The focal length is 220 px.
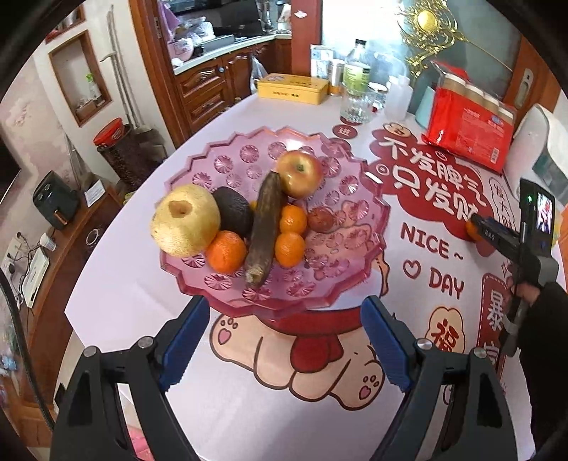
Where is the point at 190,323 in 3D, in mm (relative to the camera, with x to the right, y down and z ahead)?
(-43, 38, 90)

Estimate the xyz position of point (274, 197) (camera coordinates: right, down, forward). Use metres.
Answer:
(-0.010, -0.048, 0.244)

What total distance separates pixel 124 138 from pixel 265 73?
1282 millimetres

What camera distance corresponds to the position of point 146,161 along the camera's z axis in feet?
3.672

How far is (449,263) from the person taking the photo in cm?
26.0

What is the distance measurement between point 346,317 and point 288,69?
223.2 centimetres

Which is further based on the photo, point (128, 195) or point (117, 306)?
point (128, 195)

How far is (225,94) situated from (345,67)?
122.9cm

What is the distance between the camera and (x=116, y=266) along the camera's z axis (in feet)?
0.891

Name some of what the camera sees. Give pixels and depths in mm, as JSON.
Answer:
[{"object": "dark banana", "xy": [264, 227], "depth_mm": 241}, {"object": "yellow pear", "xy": [184, 220], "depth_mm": 177}, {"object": "avocado", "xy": [232, 210], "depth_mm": 239}, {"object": "small brown fruit", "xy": [320, 220], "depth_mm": 260}, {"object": "pink plastic fruit bowl", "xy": [351, 198], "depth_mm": 268}, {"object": "apple", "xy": [300, 173], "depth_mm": 260}]

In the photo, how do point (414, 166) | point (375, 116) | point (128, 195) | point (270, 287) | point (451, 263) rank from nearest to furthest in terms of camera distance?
point (270, 287), point (451, 263), point (414, 166), point (375, 116), point (128, 195)

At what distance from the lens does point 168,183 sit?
0.254 meters

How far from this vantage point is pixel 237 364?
0.210 meters

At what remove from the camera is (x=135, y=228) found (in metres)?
0.306

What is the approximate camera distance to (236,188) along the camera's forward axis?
12.35 inches

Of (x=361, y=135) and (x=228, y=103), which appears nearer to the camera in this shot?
(x=361, y=135)

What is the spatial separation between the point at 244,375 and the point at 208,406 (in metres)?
0.062

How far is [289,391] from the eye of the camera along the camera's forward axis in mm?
194
